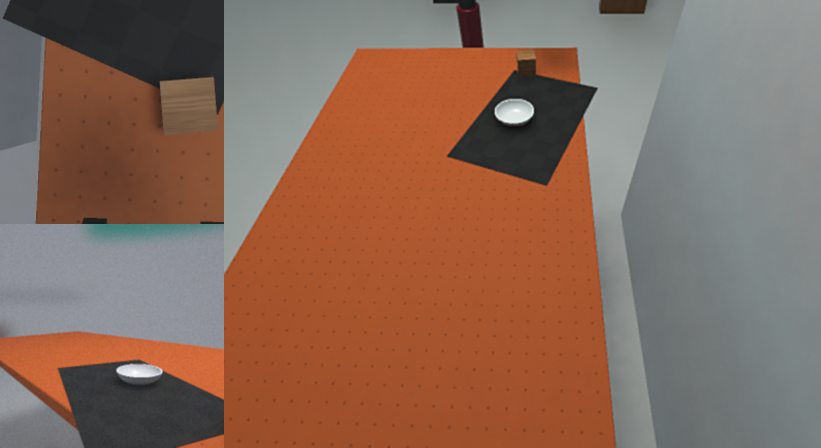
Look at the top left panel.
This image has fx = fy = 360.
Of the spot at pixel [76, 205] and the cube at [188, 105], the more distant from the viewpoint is the spot at pixel [76, 205].
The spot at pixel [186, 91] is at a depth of 35.1 centimeters.
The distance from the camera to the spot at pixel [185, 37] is 40.4 centimeters.
